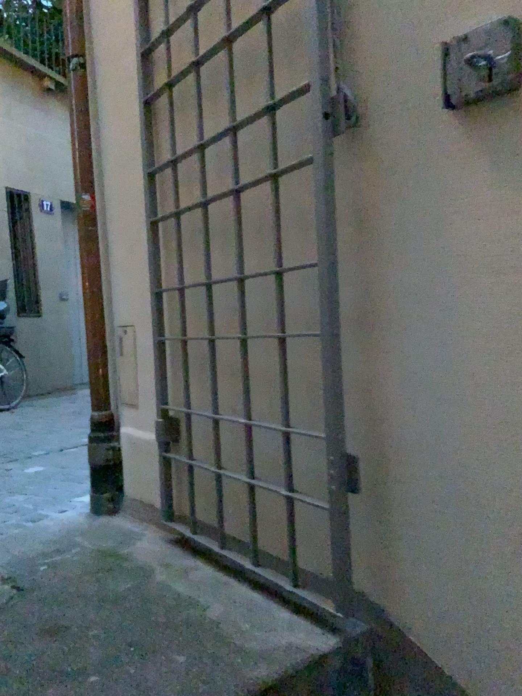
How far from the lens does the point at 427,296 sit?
1102mm

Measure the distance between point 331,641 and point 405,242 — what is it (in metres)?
0.85

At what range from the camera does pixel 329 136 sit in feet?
3.90

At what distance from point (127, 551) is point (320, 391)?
886 mm

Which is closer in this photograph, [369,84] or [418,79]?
[418,79]

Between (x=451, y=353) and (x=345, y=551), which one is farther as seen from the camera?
(x=345, y=551)

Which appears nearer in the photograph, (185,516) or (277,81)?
(277,81)

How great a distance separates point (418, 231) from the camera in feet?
3.64

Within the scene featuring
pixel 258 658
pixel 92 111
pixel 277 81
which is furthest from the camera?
pixel 92 111

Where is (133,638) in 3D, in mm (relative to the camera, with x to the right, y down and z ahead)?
(-271, 639, 1242)

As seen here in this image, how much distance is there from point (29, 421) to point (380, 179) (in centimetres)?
419

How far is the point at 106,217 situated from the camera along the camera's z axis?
222cm

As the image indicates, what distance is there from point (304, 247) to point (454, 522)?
0.67 meters

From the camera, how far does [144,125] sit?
1.86 meters

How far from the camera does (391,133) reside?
1.14m

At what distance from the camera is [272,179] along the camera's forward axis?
1402 mm

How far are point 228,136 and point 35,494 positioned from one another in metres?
1.73

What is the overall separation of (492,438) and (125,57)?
174 cm

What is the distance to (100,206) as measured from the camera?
2.28m

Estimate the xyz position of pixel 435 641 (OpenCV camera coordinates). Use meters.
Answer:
(0.34, 0.59, 1.14)

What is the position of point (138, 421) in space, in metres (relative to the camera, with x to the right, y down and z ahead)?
(-0.43, 0.28, 2.04)

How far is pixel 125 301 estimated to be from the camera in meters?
2.08

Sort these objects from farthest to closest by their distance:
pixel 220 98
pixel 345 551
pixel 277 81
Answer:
pixel 220 98
pixel 277 81
pixel 345 551
